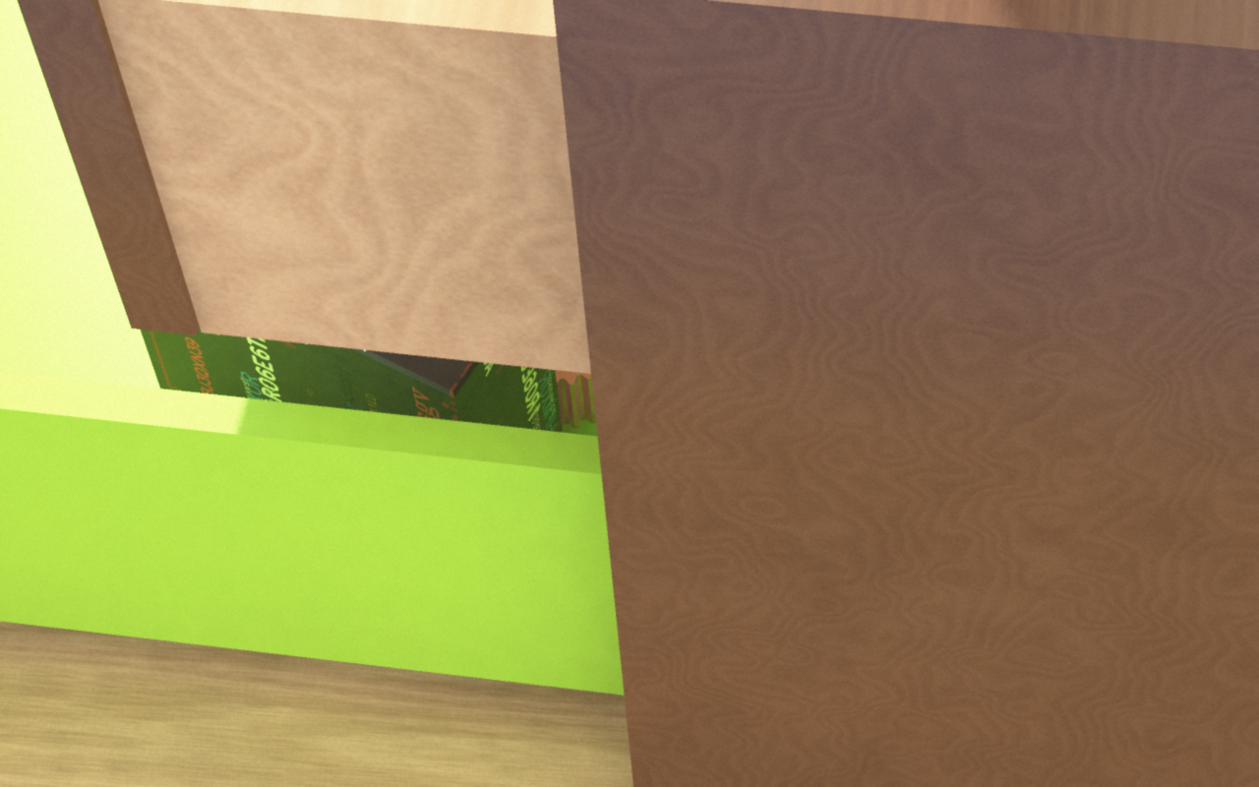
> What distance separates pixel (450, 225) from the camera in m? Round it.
Measured from the camera, pixel (450, 225) is 0.47m away.
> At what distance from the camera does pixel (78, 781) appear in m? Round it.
Measured from the camera, pixel (78, 781) is 0.62m away.
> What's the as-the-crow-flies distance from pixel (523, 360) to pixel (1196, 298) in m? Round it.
The 3D distance between pixel (523, 360) and pixel (1196, 298) comes to 0.13m.
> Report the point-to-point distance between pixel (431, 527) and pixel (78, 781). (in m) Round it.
The 3D distance between pixel (431, 527) and pixel (78, 781) comes to 0.11m.
